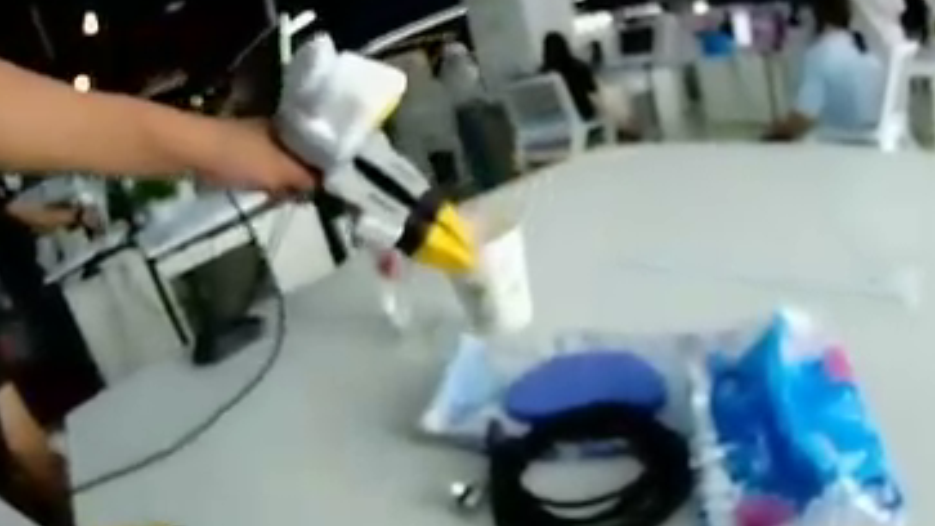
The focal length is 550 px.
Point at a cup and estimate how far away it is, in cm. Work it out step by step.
Position in the image: (495, 295)
Endpoints: (455, 282), (526, 272)
Size in the image = √((526 - 455)² + (282 - 272)²) = 72 px
True size ≈ 5.8 cm
Distance = focal length · true size / size in the image = 550 · 5.8 / 72 = 44.3 cm
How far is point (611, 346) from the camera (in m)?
0.398
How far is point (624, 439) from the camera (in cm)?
30.3
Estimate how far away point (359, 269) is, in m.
0.779
